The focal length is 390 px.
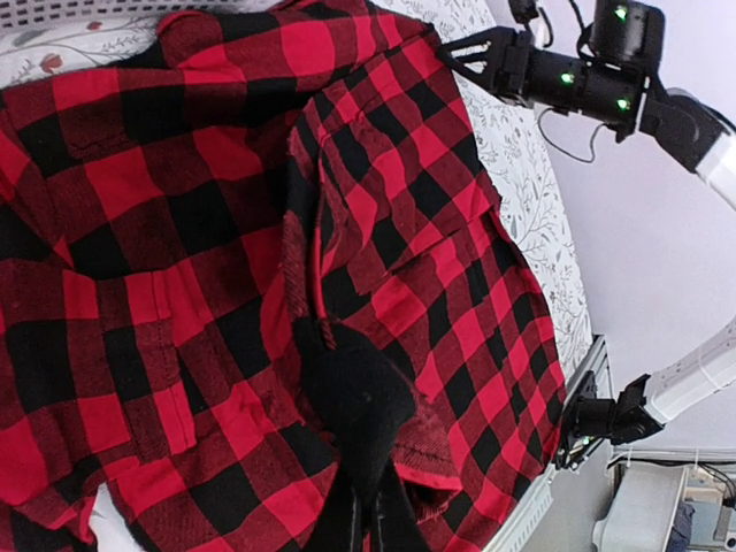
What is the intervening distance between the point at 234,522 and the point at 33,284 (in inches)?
6.97

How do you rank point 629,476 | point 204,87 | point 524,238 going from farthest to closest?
point 629,476 → point 524,238 → point 204,87

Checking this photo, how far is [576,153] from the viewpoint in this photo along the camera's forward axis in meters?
0.60

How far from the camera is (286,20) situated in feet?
0.72

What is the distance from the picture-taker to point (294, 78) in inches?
9.31

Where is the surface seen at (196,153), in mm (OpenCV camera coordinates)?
(-105, -73, 222)

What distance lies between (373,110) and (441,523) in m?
0.37

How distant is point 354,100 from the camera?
0.31m

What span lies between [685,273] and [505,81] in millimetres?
498

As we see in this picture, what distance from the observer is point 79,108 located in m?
0.16

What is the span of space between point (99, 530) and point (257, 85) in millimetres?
282

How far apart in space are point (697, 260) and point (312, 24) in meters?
0.67

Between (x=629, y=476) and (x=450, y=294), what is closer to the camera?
(x=450, y=294)

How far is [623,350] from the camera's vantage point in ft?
2.13

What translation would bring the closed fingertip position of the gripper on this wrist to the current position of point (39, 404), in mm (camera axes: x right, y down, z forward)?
(-142, 6, 30)

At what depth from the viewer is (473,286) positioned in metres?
0.39

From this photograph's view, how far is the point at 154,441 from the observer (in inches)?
6.76

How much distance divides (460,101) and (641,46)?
0.646 feet

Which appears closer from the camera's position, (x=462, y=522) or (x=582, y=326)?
(x=462, y=522)

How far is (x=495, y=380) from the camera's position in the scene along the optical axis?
0.39 metres

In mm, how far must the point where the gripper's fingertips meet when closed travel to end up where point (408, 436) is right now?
15

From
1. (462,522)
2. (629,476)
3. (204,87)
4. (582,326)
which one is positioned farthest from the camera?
(629,476)

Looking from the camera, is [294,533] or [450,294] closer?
[294,533]

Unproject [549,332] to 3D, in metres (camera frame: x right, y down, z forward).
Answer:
(0.241, 0.081, 0.470)

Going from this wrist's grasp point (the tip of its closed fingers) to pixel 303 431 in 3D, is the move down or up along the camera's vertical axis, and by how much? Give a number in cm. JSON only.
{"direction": "down", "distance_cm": 5.1}

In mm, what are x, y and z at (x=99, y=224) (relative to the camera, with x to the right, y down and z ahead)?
(-144, -25, 179)

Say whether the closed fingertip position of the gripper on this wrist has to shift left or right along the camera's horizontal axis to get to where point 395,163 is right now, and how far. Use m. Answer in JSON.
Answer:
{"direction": "right", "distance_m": 0.026}
